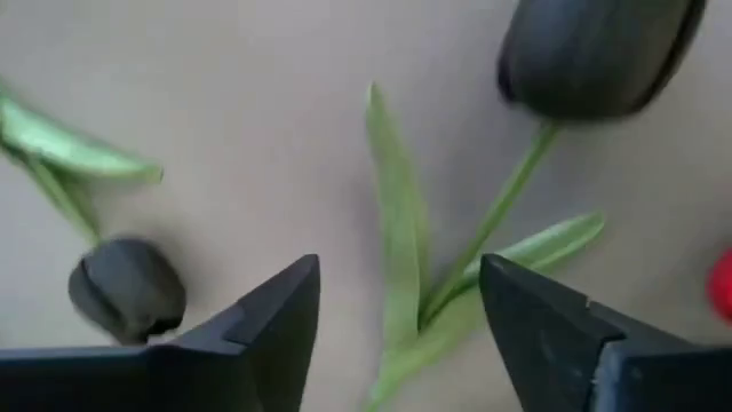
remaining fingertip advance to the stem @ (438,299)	12 millimeters.
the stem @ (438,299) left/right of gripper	Right.
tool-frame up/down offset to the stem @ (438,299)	Down 19 millimeters.
